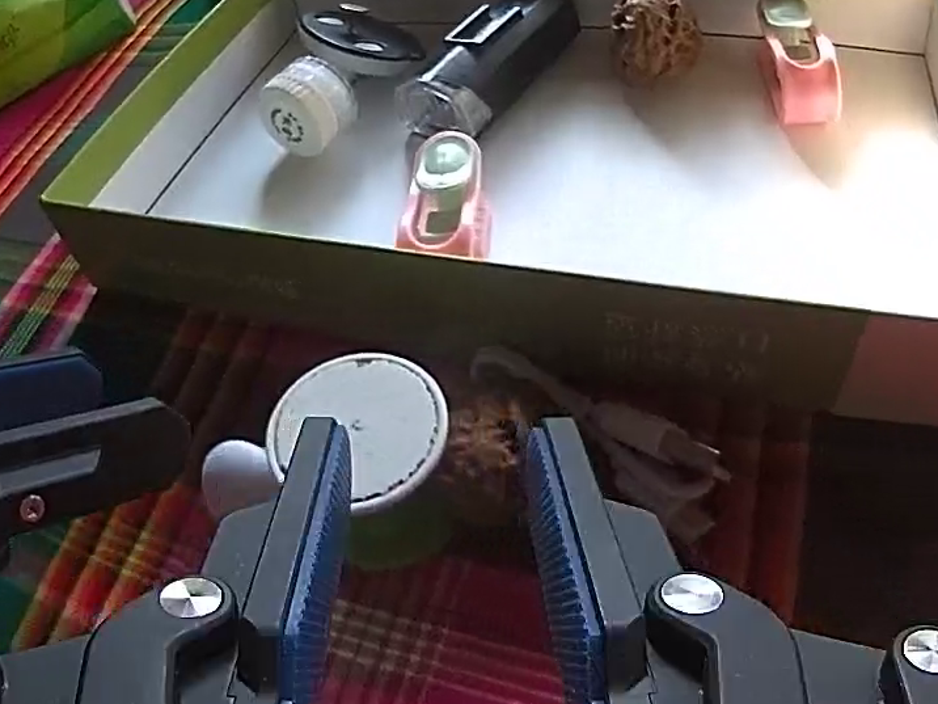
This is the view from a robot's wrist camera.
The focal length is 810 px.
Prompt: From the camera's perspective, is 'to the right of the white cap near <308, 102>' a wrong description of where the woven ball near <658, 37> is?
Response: No.

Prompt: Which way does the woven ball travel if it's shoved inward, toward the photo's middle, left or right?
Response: Left.

